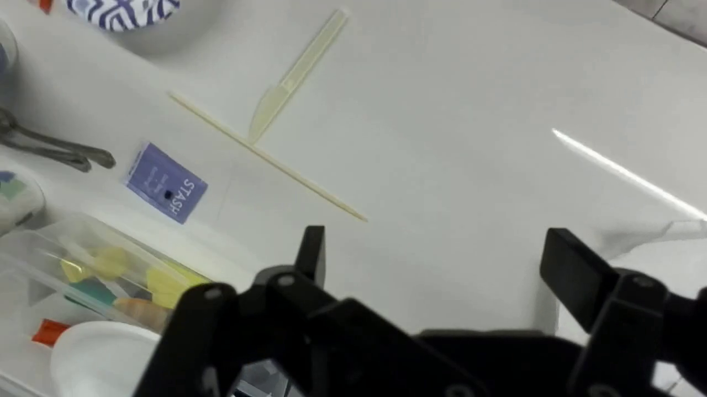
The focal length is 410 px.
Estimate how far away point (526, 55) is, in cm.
30.3
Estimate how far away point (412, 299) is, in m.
0.424
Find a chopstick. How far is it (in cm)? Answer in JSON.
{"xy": [276, 162], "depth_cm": 39.1}
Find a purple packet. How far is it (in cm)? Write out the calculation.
Pixel: (166, 183)
Endpoints: (134, 162), (195, 206)
Apparent size = sqrt((195 - 134)^2 + (206 - 162)^2) = 75 px
Physical size ≈ 7.6 cm
Depth = focal length * physical size / apparent size = 410 * 7.6 / 75 = 41.5 cm
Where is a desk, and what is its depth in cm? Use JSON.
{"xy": [441, 137], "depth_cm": 34.5}
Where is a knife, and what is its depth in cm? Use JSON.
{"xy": [292, 81], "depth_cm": 35.2}
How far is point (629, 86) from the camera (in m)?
0.297
